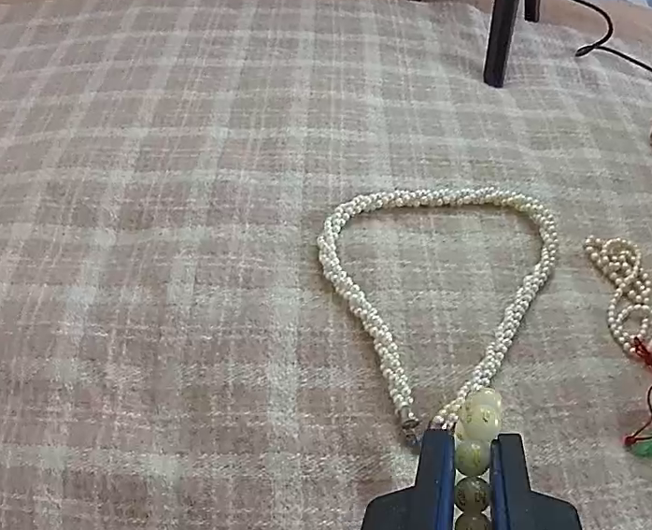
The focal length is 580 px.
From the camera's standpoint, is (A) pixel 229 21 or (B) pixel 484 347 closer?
(B) pixel 484 347

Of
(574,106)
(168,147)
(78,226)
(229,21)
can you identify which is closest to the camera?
(78,226)

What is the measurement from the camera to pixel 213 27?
416 millimetres

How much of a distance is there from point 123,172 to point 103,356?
11.6 cm

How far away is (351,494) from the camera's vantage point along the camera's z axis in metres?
0.207

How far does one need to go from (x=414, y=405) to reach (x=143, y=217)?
16.5cm

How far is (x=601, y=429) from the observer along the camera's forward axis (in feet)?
0.729

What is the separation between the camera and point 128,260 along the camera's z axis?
10.66 inches

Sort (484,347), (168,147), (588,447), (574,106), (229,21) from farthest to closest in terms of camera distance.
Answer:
(229,21), (574,106), (168,147), (484,347), (588,447)

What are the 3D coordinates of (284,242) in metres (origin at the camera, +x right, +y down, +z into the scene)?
(-0.021, -0.011, 0.283)

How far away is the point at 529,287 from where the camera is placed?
26.4 centimetres

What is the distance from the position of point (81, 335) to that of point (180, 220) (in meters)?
0.078

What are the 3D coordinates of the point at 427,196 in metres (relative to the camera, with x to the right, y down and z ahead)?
(0.053, -0.037, 0.304)

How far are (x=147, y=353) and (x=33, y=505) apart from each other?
0.270 feet

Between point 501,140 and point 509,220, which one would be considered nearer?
point 509,220

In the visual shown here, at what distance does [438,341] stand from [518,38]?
0.318 m

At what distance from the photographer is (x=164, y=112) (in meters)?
0.344

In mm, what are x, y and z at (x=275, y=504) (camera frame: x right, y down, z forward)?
(-22, 88, 203)

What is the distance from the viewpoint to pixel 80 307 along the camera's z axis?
25.3 centimetres

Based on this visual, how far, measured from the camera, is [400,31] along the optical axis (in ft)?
1.409

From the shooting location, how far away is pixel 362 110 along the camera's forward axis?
0.356 metres

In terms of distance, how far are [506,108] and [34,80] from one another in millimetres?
341

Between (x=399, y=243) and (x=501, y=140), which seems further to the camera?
(x=501, y=140)
